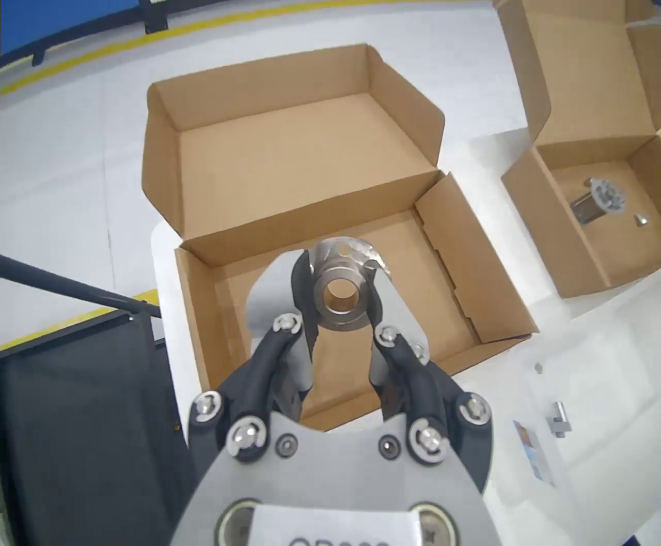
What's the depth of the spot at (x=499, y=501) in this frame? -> 0.253m
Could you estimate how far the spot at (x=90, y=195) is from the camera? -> 0.909m
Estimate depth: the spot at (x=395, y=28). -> 1.302m
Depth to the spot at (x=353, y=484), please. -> 0.054m
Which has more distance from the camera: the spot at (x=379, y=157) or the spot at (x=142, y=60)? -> the spot at (x=142, y=60)
